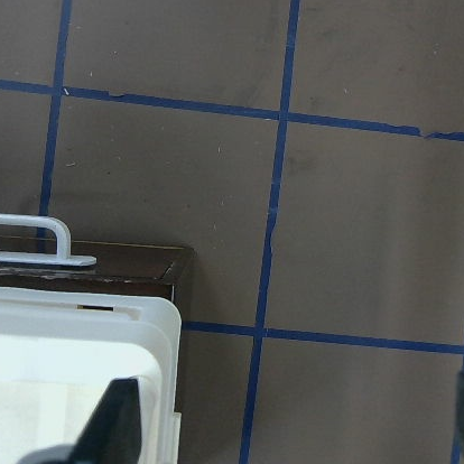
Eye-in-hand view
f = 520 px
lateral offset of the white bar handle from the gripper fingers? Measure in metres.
left by 0.165 meters

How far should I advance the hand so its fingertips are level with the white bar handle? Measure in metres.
approximately 0.246 meters

